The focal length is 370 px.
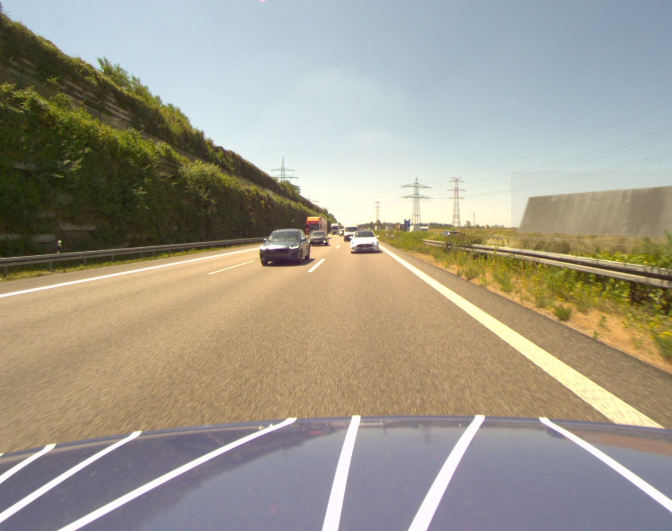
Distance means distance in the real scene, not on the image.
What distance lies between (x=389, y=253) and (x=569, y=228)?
15621 mm

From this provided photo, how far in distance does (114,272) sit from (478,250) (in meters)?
15.7

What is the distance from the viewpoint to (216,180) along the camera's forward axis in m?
43.7

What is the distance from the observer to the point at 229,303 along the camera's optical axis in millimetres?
8843

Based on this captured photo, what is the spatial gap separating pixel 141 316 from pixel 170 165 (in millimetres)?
30719

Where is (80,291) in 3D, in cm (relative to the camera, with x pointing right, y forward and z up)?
(-756, 1139, -74)

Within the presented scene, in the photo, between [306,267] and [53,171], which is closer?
[306,267]

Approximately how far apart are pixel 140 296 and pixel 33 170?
15169mm

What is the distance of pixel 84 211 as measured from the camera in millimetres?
22278

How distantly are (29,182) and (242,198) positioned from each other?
3474 centimetres

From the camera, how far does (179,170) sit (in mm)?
35047

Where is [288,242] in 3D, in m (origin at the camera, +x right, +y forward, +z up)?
(-2.22, 17.24, 1.13)

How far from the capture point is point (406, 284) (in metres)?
10.7

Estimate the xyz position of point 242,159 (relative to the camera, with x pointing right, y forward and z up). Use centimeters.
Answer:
(-1918, 7504, 2191)

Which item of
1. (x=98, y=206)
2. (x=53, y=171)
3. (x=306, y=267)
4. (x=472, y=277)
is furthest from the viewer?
(x=98, y=206)

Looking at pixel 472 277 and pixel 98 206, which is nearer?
pixel 472 277

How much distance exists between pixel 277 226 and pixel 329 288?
6503cm

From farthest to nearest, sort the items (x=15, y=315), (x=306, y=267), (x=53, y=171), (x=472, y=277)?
(x=53, y=171) > (x=306, y=267) > (x=472, y=277) > (x=15, y=315)

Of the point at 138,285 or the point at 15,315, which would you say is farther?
the point at 138,285

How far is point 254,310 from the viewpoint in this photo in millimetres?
7973

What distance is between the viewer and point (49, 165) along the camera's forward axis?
19819 millimetres

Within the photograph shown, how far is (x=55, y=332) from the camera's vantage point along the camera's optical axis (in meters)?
6.76

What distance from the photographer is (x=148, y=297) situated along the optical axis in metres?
10.0
